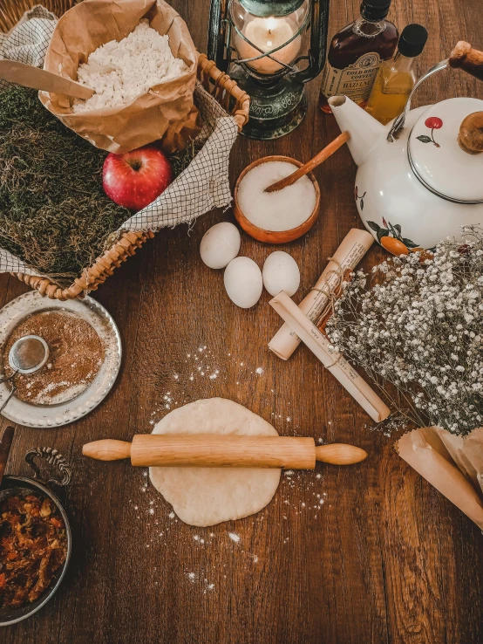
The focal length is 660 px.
Prompt: How wide is the red apple at pixel (136, 176) where the fingers would close on it?
Response: 7.5 centimetres

Prompt: Report the depth value at the clear bottle with yellow liquid at pixel (397, 76).
Response: 76.0 centimetres

Prompt: Does the clear bottle with yellow liquid at pixel (397, 76) fit in 10 centimetres of space side to side?
Response: Yes

Prompt: How wide does the hand have to open to take the lit candle in lantern at pixel (268, 43)?
Response: 7.1 centimetres

